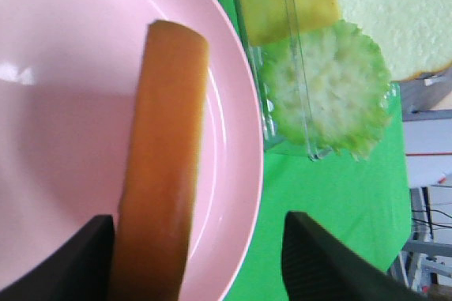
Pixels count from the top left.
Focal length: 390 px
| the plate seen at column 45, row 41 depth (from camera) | 18.0 cm. |
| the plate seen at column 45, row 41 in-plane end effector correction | Left 6.9 cm, up 5.0 cm. |
